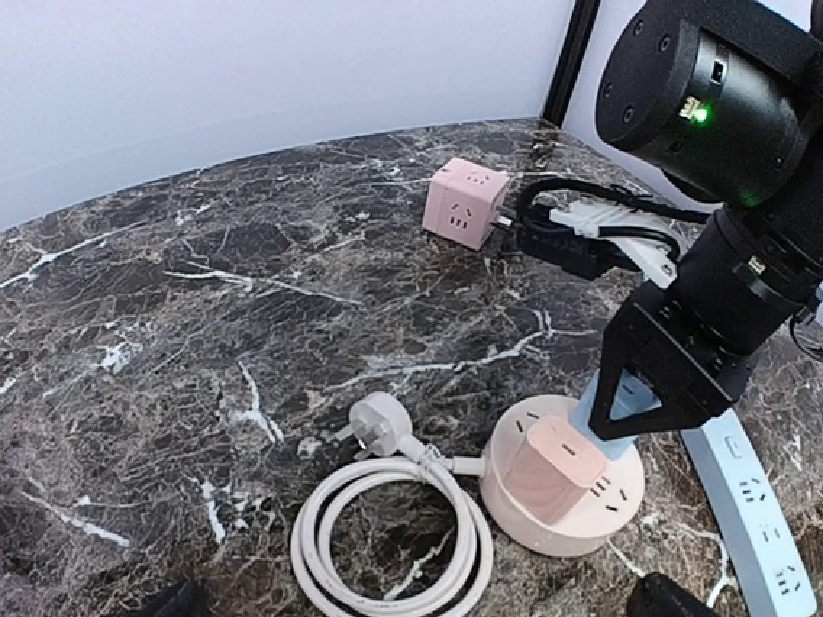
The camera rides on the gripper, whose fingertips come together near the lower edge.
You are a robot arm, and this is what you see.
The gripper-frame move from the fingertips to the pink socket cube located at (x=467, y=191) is 0.041 m right, 0.043 m up and 0.375 m forward.
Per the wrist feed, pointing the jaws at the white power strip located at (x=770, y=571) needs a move down.
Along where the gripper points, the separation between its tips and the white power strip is 0.100 m.
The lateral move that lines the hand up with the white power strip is 0.224 m right.
